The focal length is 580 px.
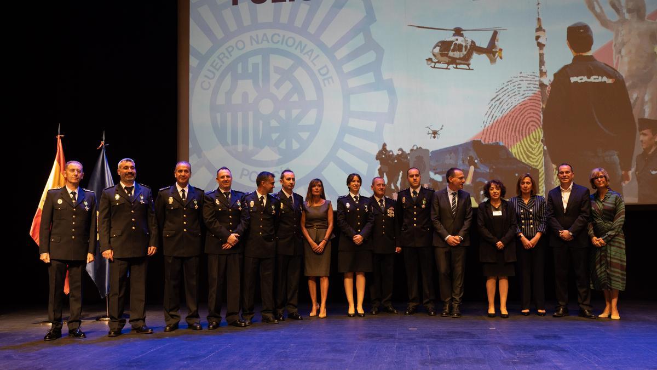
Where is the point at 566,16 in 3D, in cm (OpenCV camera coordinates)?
(255, -180, 623)

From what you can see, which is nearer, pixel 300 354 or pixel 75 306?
pixel 300 354

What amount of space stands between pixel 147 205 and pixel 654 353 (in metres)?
4.04

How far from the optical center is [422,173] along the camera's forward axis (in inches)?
251

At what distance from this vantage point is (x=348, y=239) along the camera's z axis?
229 inches

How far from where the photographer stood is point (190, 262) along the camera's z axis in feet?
16.9

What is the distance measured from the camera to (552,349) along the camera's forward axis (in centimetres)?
399

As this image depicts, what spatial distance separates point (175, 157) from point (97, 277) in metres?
1.72

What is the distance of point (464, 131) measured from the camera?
6.34m

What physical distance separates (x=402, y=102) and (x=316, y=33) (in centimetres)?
129

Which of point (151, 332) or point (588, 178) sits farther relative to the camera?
point (588, 178)

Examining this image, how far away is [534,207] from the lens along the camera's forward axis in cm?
568

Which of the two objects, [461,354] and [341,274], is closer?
[461,354]

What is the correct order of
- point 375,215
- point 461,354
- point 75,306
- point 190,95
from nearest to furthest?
point 461,354, point 75,306, point 375,215, point 190,95

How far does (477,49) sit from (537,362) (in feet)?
12.4

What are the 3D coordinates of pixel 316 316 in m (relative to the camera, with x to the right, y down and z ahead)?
(-0.12, 1.30, 5.79)

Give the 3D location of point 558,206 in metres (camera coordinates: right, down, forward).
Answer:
(2.23, 0.21, 5.65)

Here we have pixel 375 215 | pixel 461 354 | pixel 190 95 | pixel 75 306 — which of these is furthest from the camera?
pixel 190 95

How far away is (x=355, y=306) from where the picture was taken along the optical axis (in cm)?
662

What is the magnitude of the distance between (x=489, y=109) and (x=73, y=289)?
14.7 ft

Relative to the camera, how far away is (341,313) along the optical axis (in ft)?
19.8

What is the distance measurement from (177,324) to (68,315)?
190 centimetres

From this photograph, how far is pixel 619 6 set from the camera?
241 inches
